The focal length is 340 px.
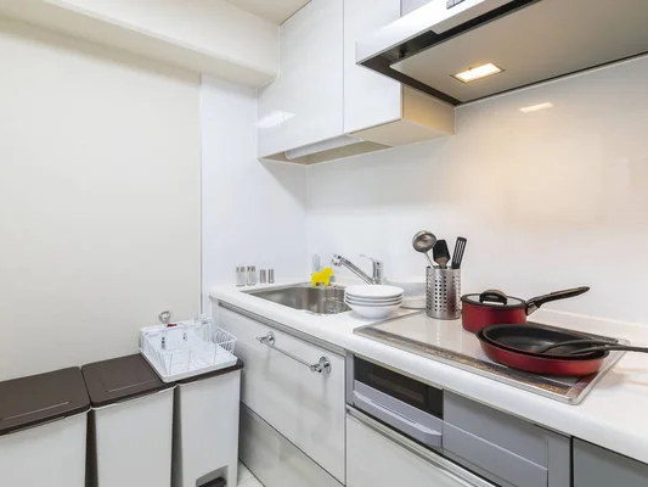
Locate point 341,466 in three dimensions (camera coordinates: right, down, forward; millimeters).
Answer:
(52, 690, 1054)

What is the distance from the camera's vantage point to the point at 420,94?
1.25 m

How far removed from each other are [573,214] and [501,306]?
0.43 m

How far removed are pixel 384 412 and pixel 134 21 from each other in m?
1.69

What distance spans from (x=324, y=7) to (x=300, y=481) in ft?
6.44

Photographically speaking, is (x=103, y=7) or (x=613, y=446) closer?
(x=613, y=446)

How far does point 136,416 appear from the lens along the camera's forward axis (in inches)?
48.6

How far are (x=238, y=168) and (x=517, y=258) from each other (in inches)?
56.7

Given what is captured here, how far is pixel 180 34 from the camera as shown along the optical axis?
148cm

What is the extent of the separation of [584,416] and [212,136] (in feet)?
6.03

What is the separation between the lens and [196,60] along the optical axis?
164 cm

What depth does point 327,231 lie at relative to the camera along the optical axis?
2.04 meters

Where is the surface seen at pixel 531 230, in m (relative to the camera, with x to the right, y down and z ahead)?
(0.73, -0.05, 1.21)

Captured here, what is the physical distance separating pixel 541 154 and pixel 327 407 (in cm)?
111

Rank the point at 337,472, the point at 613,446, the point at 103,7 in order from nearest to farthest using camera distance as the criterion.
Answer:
the point at 613,446
the point at 337,472
the point at 103,7

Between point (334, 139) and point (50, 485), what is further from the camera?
point (334, 139)

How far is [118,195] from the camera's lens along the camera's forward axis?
1.55 m

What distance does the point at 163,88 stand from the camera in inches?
65.6

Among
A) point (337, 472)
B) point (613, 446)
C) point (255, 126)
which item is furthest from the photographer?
point (255, 126)

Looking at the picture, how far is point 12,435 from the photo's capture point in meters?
1.01

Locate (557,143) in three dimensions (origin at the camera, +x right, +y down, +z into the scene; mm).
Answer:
(777, -334, 1144)

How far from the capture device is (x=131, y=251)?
159cm

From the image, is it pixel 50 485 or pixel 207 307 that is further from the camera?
pixel 207 307
